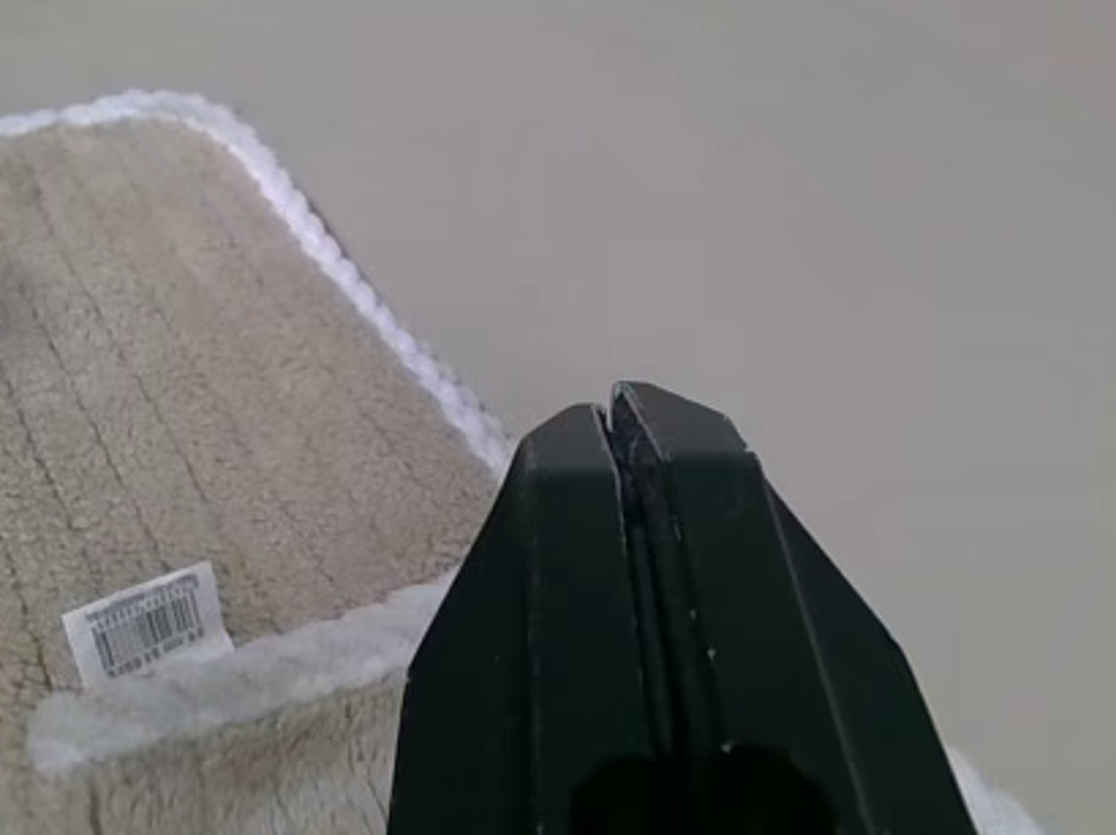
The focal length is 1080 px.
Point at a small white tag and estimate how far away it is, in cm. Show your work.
Position in the image: (145, 624)
Opposite edges: (72, 649), (219, 607)
Apparent size = sqrt((219 - 72)^2 + (649 - 607)^2) = 153 px
Actual size: about 2.4 cm
Depth = focal length * actual size / apparent size = 1080 * 2.4 / 153 = 16.9 cm
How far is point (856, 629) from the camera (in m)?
0.067
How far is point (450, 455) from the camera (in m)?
0.225
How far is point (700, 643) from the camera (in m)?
0.064
